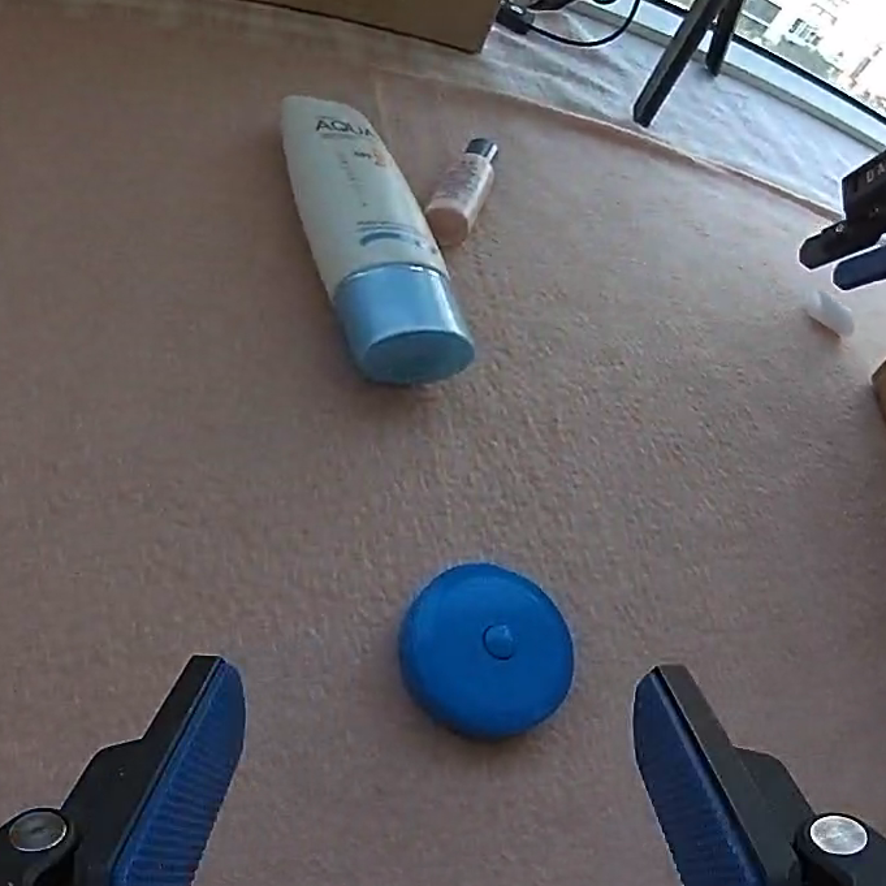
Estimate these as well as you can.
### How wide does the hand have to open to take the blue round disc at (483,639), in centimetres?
Roughly 5.0 cm.

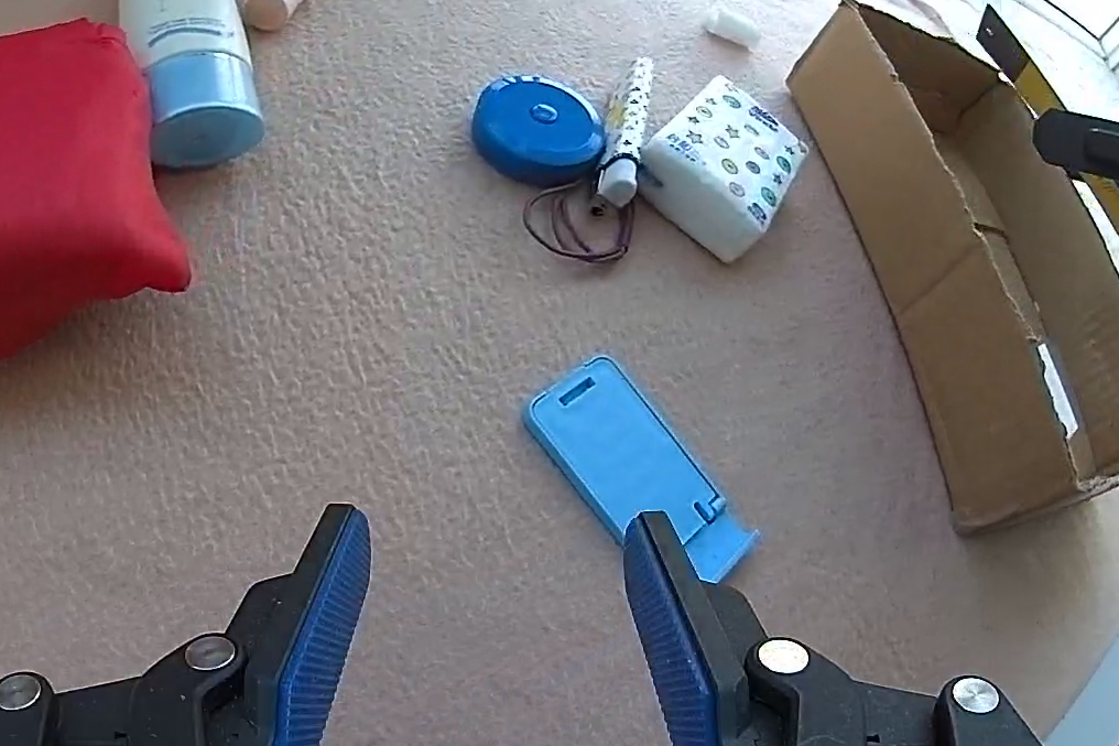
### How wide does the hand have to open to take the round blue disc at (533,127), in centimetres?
Roughly 5.0 cm.

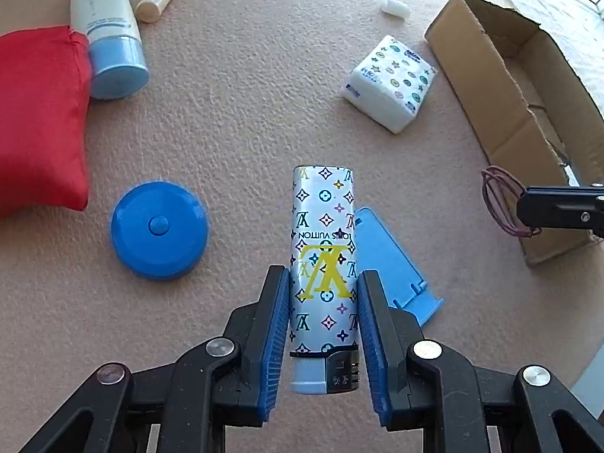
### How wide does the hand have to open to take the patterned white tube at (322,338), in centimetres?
Roughly 2.2 cm.

